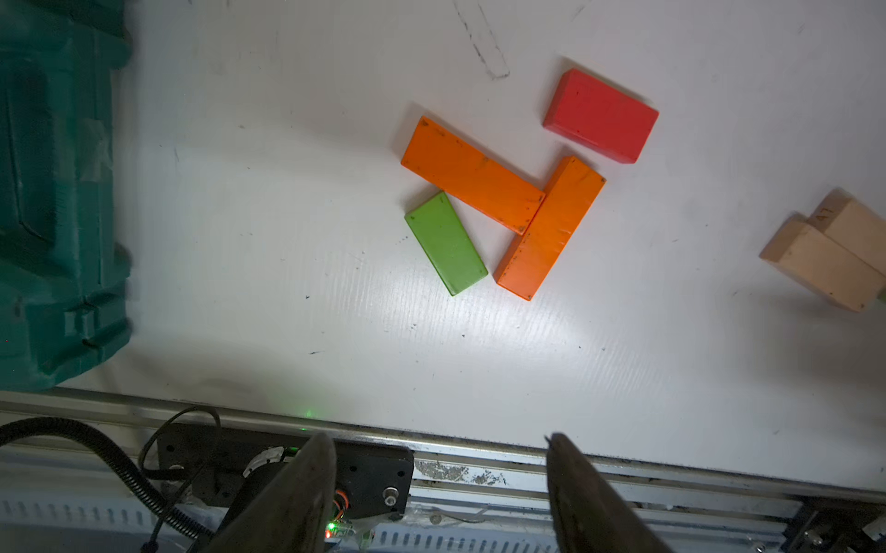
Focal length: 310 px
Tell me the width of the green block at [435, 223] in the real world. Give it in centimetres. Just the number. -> 2.9
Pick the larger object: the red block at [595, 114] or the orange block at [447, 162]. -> orange block
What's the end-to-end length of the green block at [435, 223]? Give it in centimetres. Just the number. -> 5.9
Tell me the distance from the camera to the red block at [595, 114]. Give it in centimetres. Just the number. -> 18.0
